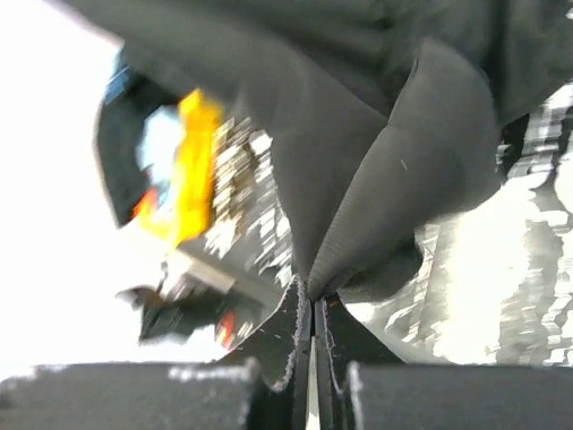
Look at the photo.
Query: quick q: the spot at pixel [206, 278] farther from cam than the spot at pixel [311, 298]? Reply YES or NO.
Result: YES
Query: Distance from camera to the spot at pixel [412, 341]: does it exceed 30 inches? Reply YES or NO.
Result: NO
Query: Looking at this photo, what's the depth of the spot at pixel [42, 280]? In inches, please. Tell me briefly.
Result: Estimated at 32.9 inches.
Query: Which has the larger depth value, the spot at pixel [247, 267] or the spot at pixel [453, 317]? Answer in a sentence.
Result: I'd go with the spot at pixel [247, 267].
